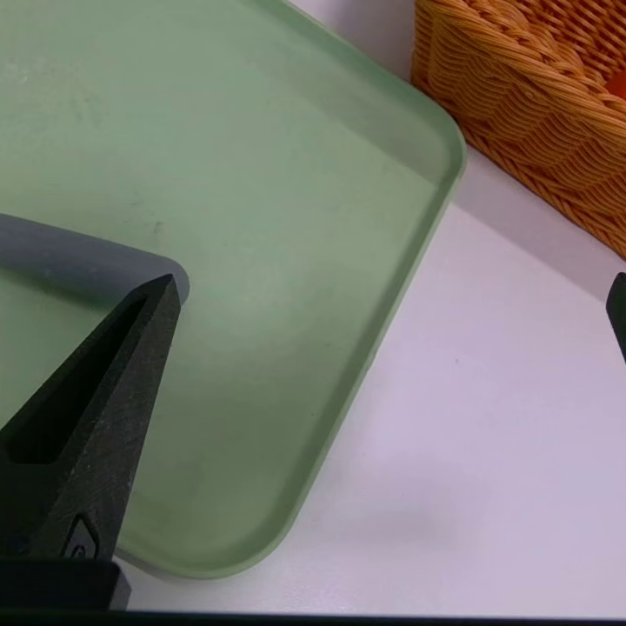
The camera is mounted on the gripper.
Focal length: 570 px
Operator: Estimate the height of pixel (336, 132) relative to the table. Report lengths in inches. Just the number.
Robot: 0
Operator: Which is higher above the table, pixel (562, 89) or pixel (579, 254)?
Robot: pixel (562, 89)
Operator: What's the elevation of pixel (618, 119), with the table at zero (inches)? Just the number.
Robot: 3
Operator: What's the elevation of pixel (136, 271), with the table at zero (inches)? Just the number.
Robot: 1
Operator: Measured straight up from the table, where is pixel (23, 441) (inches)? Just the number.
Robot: 5
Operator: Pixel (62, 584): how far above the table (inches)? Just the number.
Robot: 6
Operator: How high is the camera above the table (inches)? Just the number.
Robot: 9
